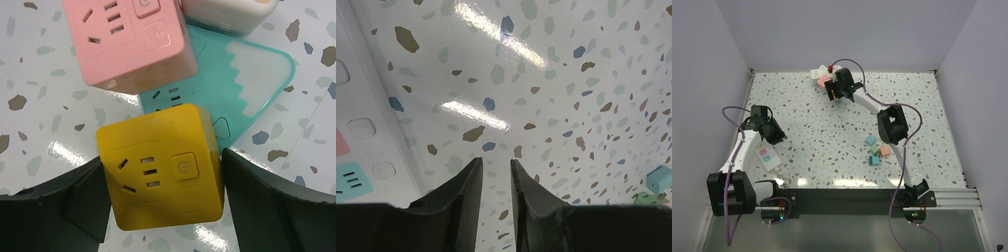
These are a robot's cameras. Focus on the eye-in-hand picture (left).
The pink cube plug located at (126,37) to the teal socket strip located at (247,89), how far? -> 9.0 centimetres
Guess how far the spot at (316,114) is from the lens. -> 19.0 centimetres
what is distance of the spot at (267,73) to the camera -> 14.4 centimetres
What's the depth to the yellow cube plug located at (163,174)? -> 10.3 centimetres
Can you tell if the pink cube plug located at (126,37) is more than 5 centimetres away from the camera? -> yep
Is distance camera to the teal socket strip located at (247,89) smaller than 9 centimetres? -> nope
